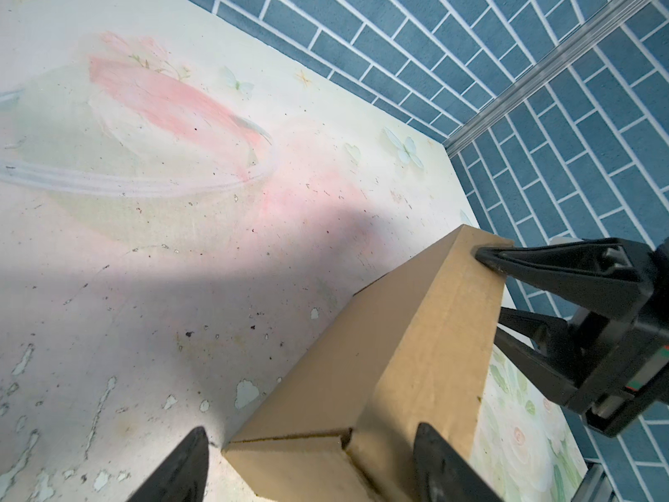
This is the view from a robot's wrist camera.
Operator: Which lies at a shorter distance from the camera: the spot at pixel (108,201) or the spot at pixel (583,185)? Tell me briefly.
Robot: Pretty sure it's the spot at pixel (108,201).
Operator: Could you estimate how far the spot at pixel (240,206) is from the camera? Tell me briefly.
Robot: Approximately 28.5 centimetres.
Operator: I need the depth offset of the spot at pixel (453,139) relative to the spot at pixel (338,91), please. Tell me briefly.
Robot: Depth difference is 28.9 centimetres.
